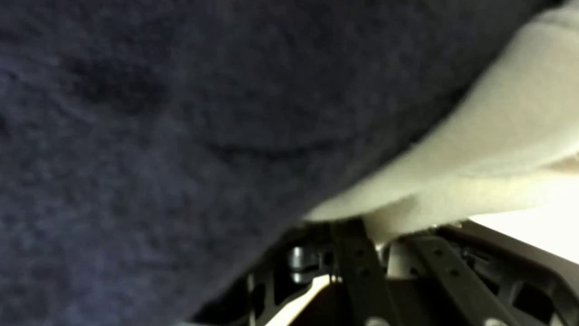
Q1. Say whether the point at [466, 299] is located less than 7 inches from the camera that shot this. (yes/no)
A1. Yes

Q2. Checking: how far is the point at [274, 307] from my camera right now (inches)?
A2. 4.3

Q3. Compute the norm of the vector from the point at [302, 277] to the point at [324, 248]. Give it in inches.
A3. 0.5

